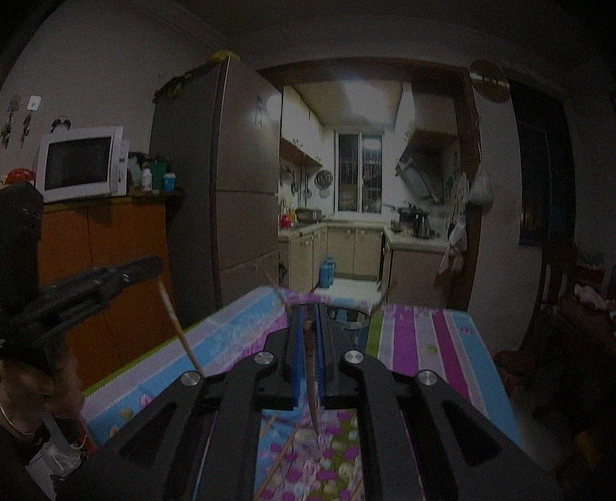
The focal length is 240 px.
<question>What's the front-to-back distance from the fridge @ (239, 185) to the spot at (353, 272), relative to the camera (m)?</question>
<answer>2.23</answer>
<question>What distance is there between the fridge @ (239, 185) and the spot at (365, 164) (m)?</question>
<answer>2.90</answer>
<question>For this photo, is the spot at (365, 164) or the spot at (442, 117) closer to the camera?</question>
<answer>spot at (442, 117)</answer>
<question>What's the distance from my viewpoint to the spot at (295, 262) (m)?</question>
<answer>2.09</answer>
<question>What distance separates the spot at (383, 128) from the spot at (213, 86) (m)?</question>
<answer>3.07</answer>
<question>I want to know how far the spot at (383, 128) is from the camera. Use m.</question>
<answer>3.18</answer>
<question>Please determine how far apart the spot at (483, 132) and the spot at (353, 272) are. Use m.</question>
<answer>2.50</answer>
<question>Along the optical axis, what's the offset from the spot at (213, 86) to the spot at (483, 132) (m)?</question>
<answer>0.23</answer>
